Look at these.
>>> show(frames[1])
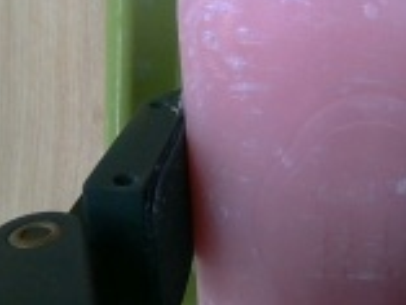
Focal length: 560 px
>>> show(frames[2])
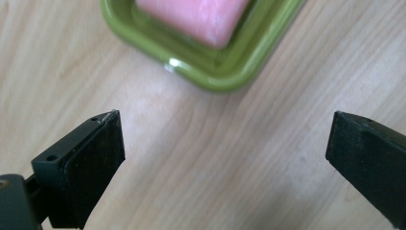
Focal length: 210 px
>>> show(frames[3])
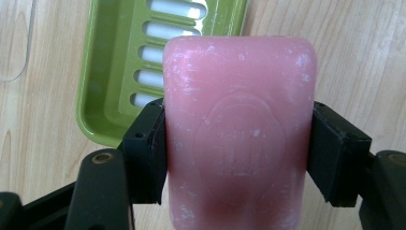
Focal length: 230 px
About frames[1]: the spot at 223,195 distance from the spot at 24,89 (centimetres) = 12.3
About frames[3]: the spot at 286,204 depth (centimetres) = 7.6
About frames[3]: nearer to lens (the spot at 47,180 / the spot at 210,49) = spot at 210,49
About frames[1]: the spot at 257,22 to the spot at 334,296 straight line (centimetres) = 3.8
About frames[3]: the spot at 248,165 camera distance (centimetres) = 7.2
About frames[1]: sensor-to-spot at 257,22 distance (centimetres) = 6.4
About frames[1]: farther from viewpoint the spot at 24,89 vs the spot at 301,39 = spot at 24,89
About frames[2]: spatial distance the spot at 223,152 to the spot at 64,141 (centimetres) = 10.7
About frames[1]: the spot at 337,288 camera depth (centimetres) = 7.4
